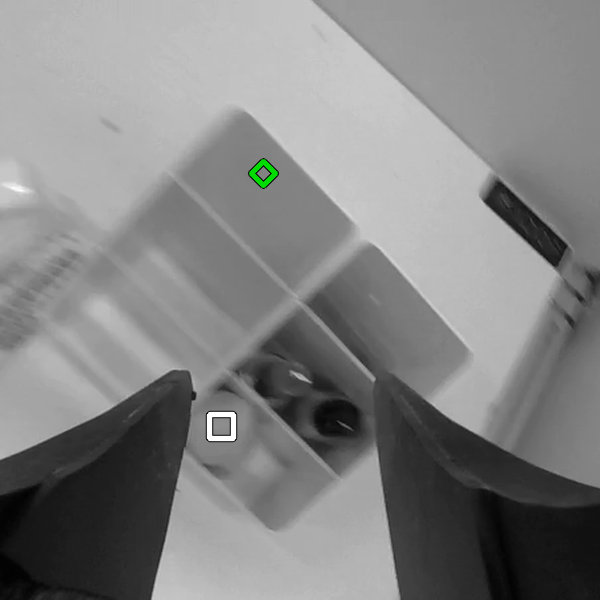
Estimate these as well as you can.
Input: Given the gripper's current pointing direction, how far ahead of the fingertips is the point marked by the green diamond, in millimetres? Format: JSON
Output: {"estimate_mm": 163}
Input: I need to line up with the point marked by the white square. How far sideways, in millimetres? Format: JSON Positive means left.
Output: {"left_mm": 42}
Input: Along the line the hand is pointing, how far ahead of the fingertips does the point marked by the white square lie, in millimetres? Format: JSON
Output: {"estimate_mm": 64}
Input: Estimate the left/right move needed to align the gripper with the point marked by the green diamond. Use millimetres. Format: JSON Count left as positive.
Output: {"left_mm": 16}
